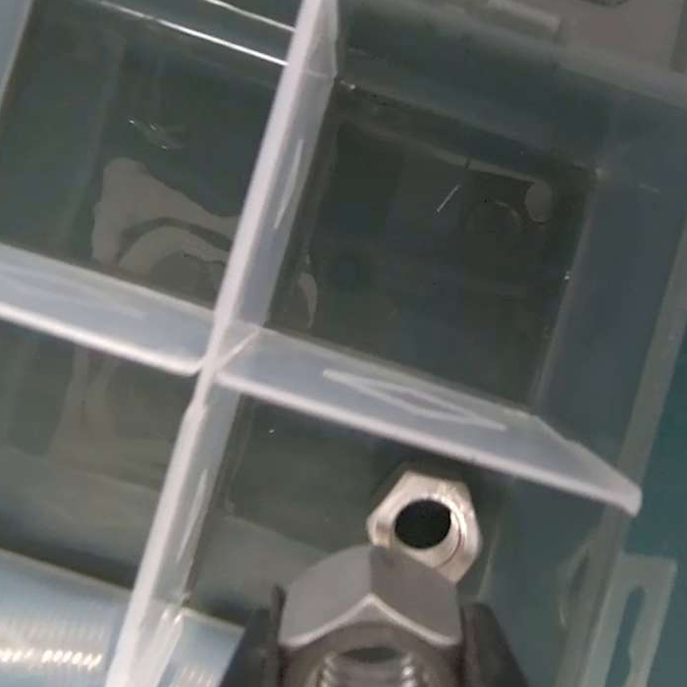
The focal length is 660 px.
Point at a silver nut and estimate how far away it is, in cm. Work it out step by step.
Pixel: (368, 621)
Edges: (286, 655), (456, 655)
Size in the image = 456 - 286 = 170 px
Real size: about 2.1 cm
Depth = focal length * real size / size in the image = 660 * 2.1 / 170 = 8.2 cm
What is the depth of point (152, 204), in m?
0.156
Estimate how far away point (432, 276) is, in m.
0.159
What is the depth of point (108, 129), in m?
0.155
